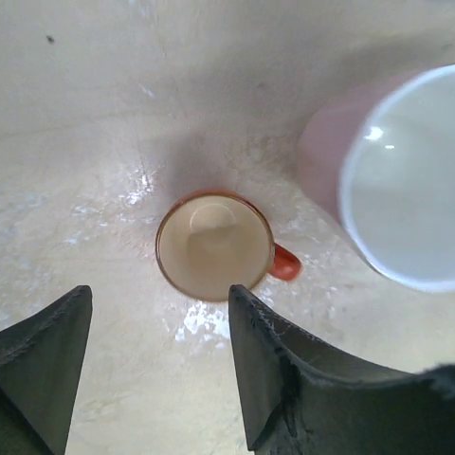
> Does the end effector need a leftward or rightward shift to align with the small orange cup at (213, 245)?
right
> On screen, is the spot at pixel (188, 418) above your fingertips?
no
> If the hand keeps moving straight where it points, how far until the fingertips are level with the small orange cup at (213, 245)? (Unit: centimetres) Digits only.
5.0
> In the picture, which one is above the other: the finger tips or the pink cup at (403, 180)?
the pink cup at (403, 180)
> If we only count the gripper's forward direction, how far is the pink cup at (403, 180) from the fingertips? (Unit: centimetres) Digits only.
8.7
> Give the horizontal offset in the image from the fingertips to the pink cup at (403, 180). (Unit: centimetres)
right by 14.2
